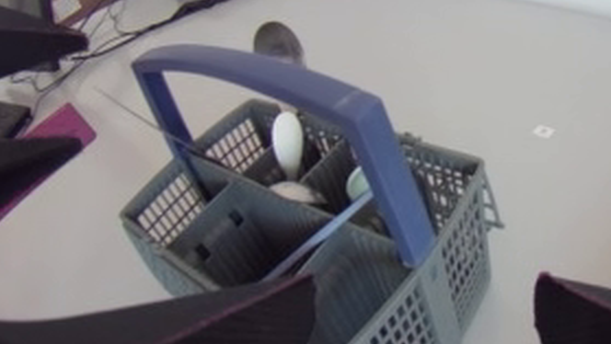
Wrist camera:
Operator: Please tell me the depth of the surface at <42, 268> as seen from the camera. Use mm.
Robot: Maybe 551mm.
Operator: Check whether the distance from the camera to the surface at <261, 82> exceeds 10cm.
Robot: Yes.
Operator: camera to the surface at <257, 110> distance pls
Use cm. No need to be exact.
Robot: It's about 41cm away.
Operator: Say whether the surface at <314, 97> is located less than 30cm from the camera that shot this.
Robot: Yes.
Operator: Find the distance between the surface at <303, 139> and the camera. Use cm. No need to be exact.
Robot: About 36cm from the camera.
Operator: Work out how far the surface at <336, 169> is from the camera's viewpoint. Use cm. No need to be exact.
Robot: Depth: 35cm.
